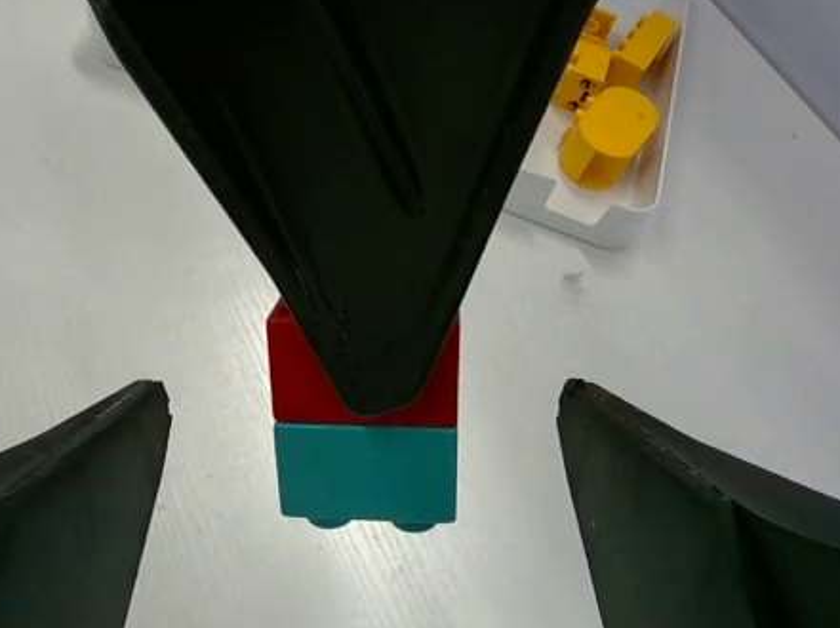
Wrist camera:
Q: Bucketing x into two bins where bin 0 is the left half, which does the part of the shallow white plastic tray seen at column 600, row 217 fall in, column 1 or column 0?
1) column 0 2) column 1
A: 2
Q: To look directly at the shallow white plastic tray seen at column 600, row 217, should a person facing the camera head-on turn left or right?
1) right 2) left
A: 2
